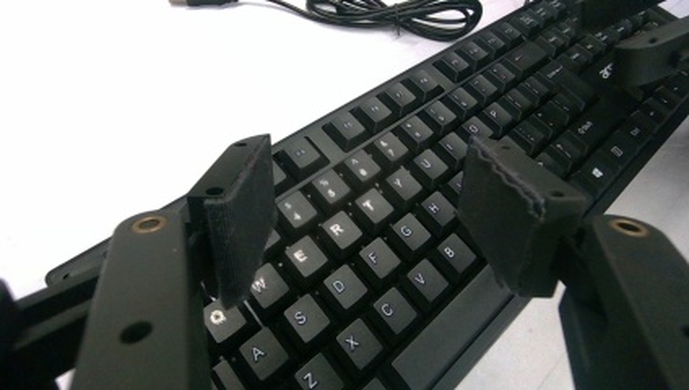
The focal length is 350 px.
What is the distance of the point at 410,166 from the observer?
0.171 metres

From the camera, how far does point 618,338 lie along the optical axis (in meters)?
0.055

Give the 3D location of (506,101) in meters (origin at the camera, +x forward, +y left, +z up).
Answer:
(0.198, -0.092, 0.052)

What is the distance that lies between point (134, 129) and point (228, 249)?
0.139 meters

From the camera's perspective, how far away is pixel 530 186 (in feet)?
0.262

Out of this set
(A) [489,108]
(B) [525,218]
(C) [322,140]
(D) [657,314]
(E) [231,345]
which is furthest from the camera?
(A) [489,108]

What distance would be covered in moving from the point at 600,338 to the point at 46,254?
7.42 inches

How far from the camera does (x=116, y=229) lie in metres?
0.073

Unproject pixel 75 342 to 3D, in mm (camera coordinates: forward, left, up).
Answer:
(64, 49, -27)

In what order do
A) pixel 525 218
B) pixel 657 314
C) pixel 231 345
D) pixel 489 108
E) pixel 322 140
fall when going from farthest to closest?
pixel 489 108 > pixel 322 140 > pixel 231 345 > pixel 525 218 > pixel 657 314

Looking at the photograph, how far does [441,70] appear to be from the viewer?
209 millimetres

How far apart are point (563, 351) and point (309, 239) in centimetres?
12.3

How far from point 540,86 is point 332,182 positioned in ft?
0.471

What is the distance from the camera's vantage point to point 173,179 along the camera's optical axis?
0.556 feet

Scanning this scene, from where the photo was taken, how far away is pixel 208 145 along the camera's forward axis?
182 mm

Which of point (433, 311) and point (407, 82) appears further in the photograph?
point (407, 82)

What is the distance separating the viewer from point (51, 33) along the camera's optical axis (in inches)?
8.15

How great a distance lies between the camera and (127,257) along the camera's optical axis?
66mm

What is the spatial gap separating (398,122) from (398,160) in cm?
2.5

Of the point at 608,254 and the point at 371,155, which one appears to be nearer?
the point at 608,254

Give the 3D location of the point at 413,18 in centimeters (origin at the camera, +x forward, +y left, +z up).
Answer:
(25.1, -5.1, 12.6)

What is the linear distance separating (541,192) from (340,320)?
88 mm

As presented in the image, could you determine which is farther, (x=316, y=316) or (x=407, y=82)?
(x=407, y=82)
